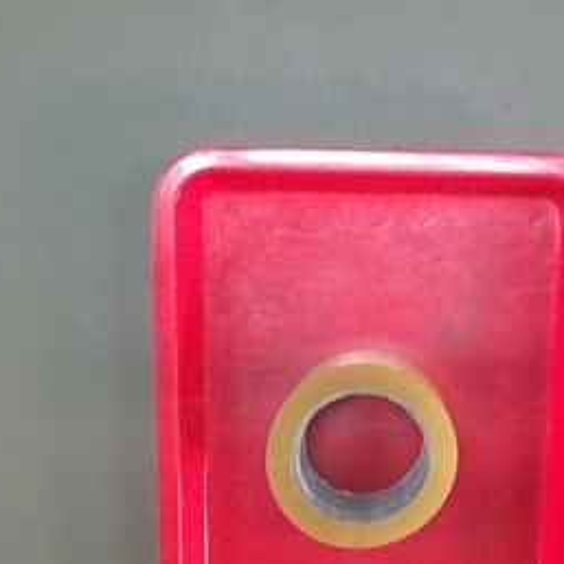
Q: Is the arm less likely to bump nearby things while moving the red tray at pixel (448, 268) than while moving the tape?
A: No
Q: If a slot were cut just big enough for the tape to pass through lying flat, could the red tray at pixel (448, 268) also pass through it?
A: No
